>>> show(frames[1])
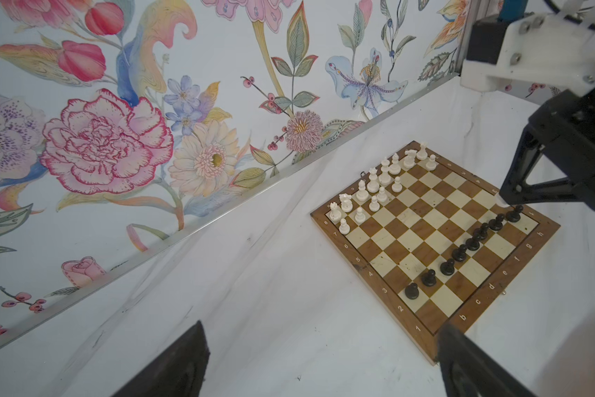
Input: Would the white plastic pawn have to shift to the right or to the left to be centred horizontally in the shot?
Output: left
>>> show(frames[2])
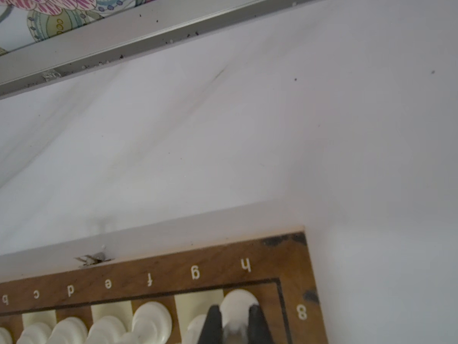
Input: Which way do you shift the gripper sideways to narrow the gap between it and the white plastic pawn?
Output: left
